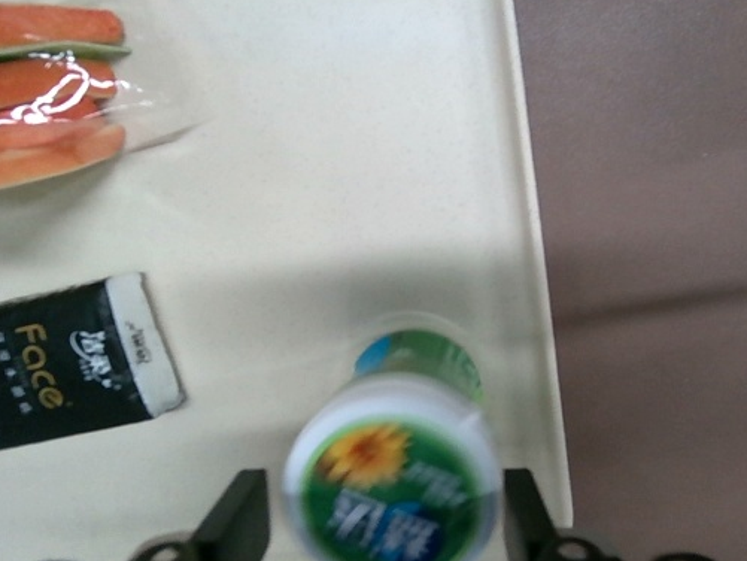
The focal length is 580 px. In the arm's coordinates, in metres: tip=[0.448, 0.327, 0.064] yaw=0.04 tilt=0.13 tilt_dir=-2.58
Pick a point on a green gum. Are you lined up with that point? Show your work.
Green gum: at (391, 484)
Where the gripper would land: (389, 487)
Offset right in the picture ≈ 0.004 m
Offset up in the picture ≈ 0.011 m
Picture right, in the arm's axes = (cos(yaw), sin(yaw)) = (cos(0.04), sin(0.04)) = (0.999, 0.040)
Picture up, in the arm's axes = (-sin(yaw), cos(yaw)) = (-0.040, 0.999)
Move = offset right · picture right + offset up · picture up = 0.004 · (0.999, 0.040) + 0.011 · (-0.040, 0.999) = (0.004, 0.011) m
New position = tip + move = (0.448, 0.327) + (0.004, 0.011) = (0.452, 0.338) m
Length of the move = √(0.004² + 0.011²) = 0.012 m
Lined up (within 0.02 m)? 0.012 < 0.02, so yes
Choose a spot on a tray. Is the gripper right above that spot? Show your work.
Tray: at (389, 157)
Where the gripper would land: (389, 487)
Offset right in the picture ≈ -0.009 m
Offset up in the picture ≈ 0.089 m
Picture right, in the arm's axes = (cos(yaw), sin(yaw)) = (cos(0.04), sin(0.04)) = (0.999, 0.040)
Picture up, in the arm's axes = (-sin(yaw), cos(yaw)) = (-0.040, 0.999)
Move = offset right · picture right + offset up · picture up = -0.009 · (0.999, 0.040) + 0.089 · (-0.040, 0.999) = (-0.013, 0.089) m
New position = tip + move = (0.448, 0.327) + (-0.013, 0.089) = (0.435, 0.416) m
Length of the move = √((-0.013)² + 0.089²) = 0.090 m
Lined up (within 0.02 m)? 0.090 ≥ 0.02, so no
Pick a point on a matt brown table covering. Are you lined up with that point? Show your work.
Matt brown table covering: at (717, 230)
Where the gripper would land: (389, 487)
Offset right in the picture ≈ 0.108 m
Offset up in the picture ≈ 0.061 m
Picture right, in the arm's axes = (cos(yaw), sin(yaw)) = (cos(0.04), sin(0.04)) = (0.999, 0.040)
Picture up, in the arm's axes = (-sin(yaw), cos(yaw)) = (-0.040, 0.999)
Move = offset right · picture right + offset up · picture up = 0.108 · (0.999, 0.040) + 0.061 · (-0.040, 0.999) = (0.105, 0.065) m
New position = tip + move = (0.448, 0.327) + (0.105, 0.065) = (0.553, 0.392) m
Length of the move = √(0.105² + 0.065²) = 0.123 m
Lined up (within 0.02 m)? 0.123 ≥ 0.02, so no
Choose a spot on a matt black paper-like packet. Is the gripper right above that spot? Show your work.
Matt black paper-like packet: at (60, 361)
Where the gripper would land: (389, 487)
Offset right in the picture ≈ -0.125 m
Offset up in the picture ≈ 0.020 m
Picture right, in the arm's axes = (cos(yaw), sin(yaw)) = (cos(0.04), sin(0.04)) = (0.999, 0.040)
Picture up, in the arm's axes = (-sin(yaw), cos(yaw)) = (-0.040, 0.999)
Move = offset right · picture right + offset up · picture up = -0.125 · (0.999, 0.040) + 0.020 · (-0.040, 0.999) = (-0.126, 0.015) m
New position = tip + move = (0.448, 0.327) + (-0.126, 0.015) = (0.322, 0.342) m
Length of the move = √((-0.126)² + 0.015²) = 0.127 m
Lined up (within 0.02 m)? 0.127 ≥ 0.02, so no
